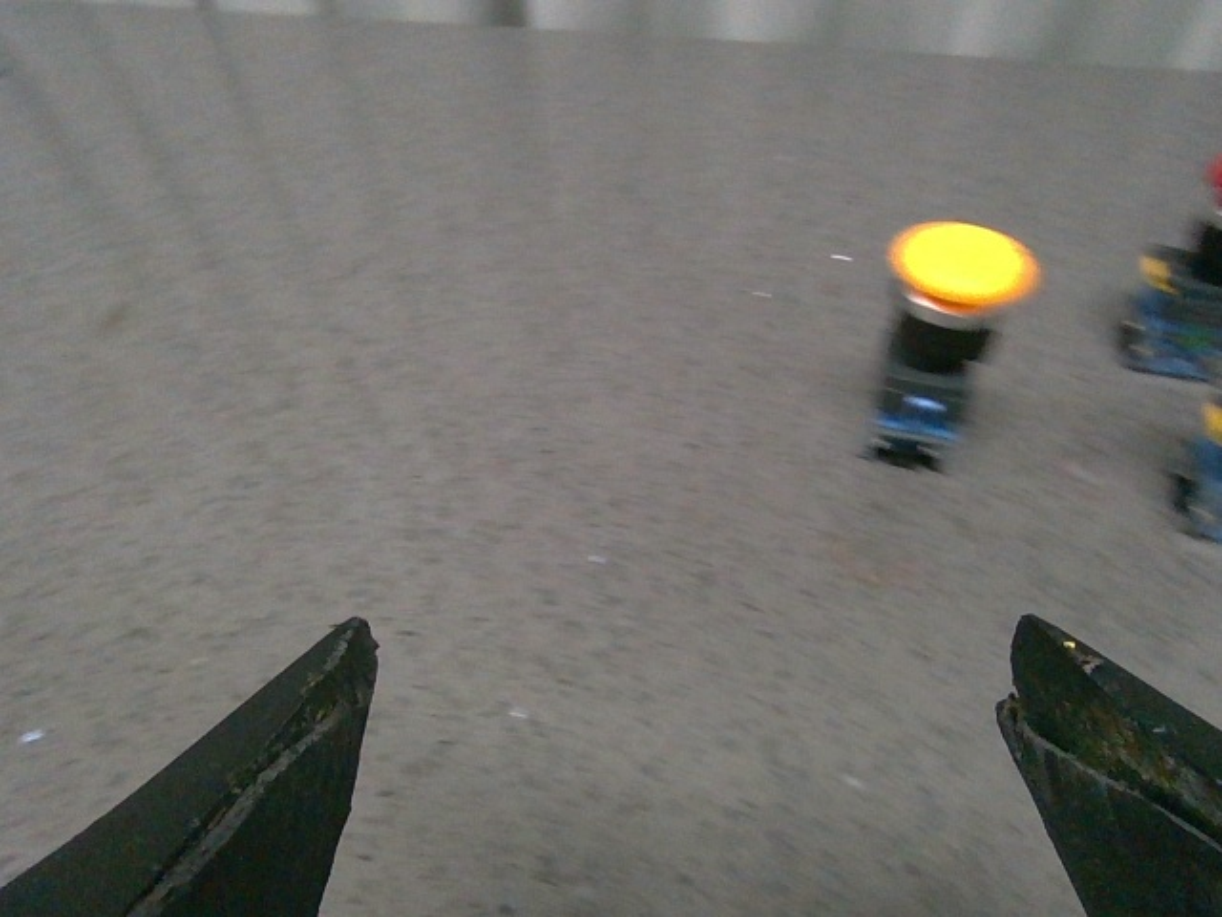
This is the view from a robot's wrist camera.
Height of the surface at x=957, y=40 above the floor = 0.8 inches
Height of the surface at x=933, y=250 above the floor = 2.9 inches
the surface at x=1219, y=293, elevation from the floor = 1.6 inches
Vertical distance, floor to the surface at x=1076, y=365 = 0.0 inches
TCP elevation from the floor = 4.5 inches
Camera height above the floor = 8.0 inches
